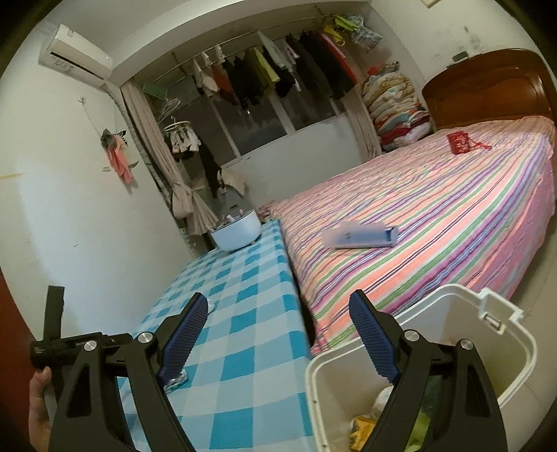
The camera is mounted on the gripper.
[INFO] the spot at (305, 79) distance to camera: 206.5 centimeters
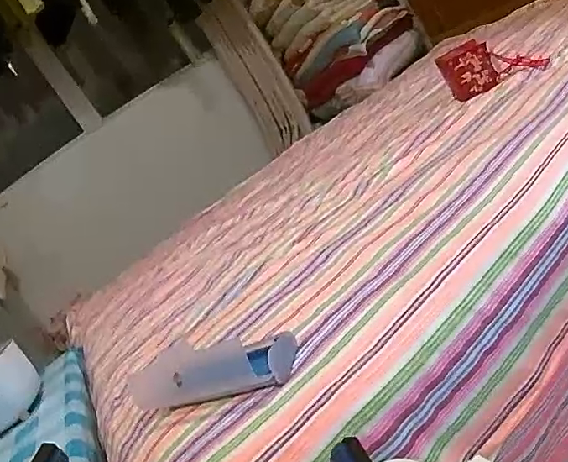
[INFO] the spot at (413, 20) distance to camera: 256.7 centimeters
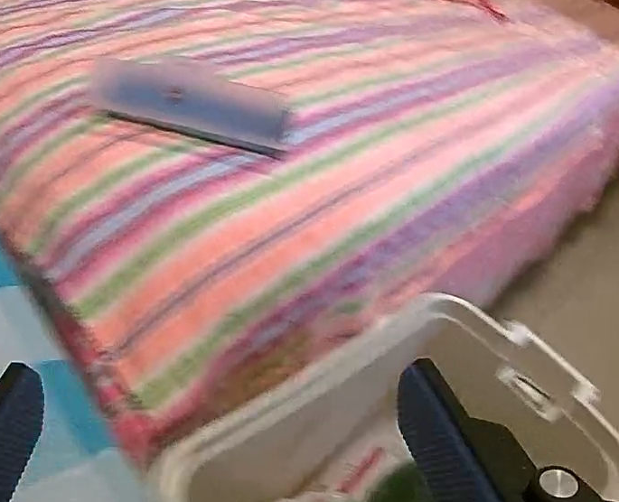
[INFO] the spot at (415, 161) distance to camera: 46.2 centimeters
